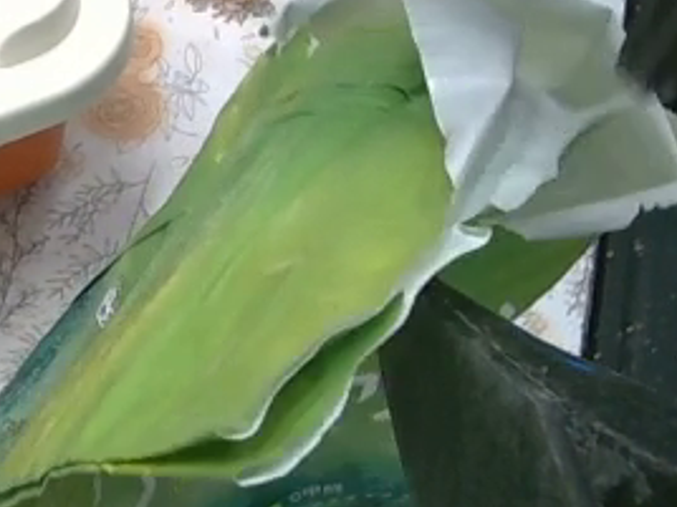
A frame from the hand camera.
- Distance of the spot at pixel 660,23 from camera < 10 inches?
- yes
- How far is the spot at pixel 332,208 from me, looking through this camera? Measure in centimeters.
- around 14.1 centimeters
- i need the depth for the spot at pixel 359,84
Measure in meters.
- around 0.165 meters
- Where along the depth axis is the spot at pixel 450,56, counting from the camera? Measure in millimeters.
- around 149 millimeters
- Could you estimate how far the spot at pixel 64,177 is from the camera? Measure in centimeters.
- around 45.9 centimeters
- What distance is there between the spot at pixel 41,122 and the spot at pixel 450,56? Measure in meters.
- around 0.240 meters
